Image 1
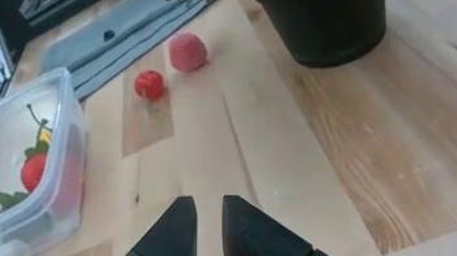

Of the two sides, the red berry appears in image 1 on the left.
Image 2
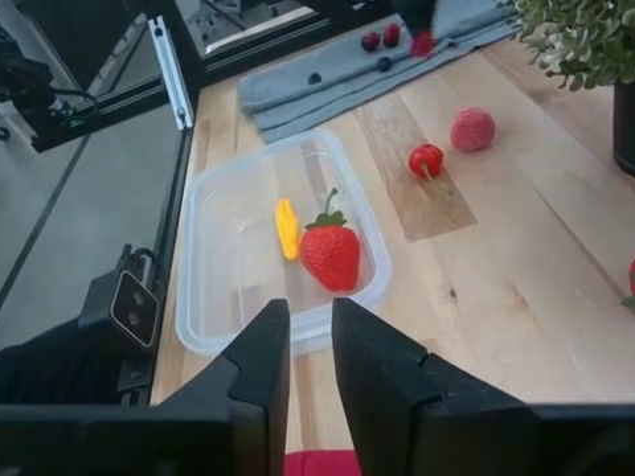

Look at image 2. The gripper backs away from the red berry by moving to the left.
